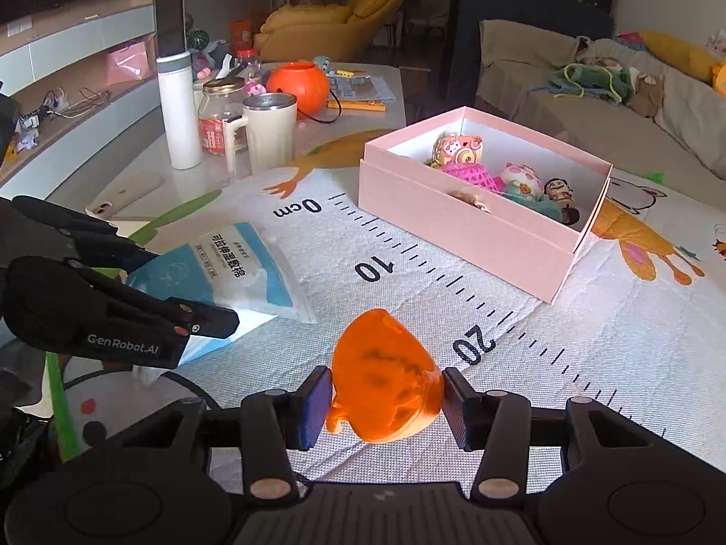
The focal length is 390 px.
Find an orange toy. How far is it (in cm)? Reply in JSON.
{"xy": [386, 381], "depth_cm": 12.0}
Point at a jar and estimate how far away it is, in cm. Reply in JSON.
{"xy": [222, 102], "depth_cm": 63.2}
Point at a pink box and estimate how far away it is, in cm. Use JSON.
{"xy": [519, 244], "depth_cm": 27.4}
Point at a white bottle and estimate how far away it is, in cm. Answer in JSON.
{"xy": [173, 69], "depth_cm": 51.0}
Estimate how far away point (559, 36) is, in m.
1.65
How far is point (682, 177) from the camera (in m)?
0.78
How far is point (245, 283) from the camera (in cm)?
20.9
